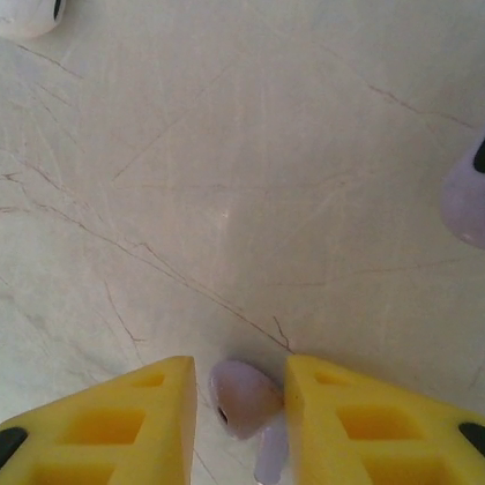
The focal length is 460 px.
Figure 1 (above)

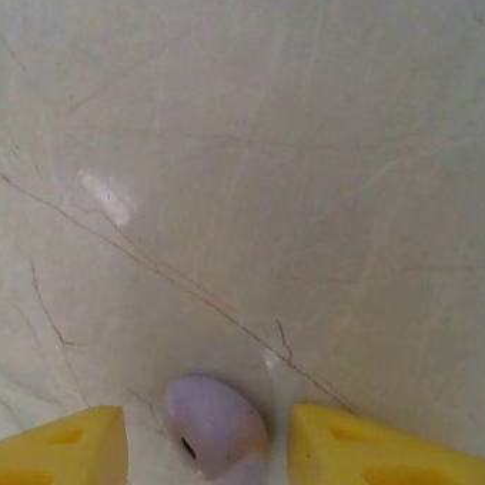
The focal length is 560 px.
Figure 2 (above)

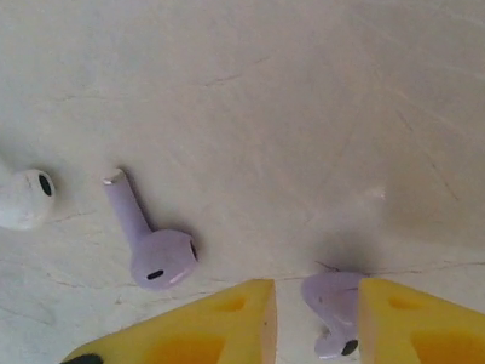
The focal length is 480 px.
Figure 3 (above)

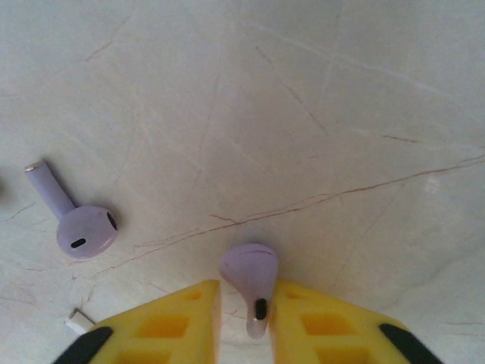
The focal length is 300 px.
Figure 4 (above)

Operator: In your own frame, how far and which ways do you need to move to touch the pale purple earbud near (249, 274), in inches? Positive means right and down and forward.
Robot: [0.1, -0.6, -0.3]
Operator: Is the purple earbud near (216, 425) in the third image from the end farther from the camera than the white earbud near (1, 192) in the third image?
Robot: No.
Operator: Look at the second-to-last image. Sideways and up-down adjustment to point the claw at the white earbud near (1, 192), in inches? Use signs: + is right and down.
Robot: [-3.2, -0.1]
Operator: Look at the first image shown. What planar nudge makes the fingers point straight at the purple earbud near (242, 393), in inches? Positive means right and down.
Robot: [0.0, 0.1]
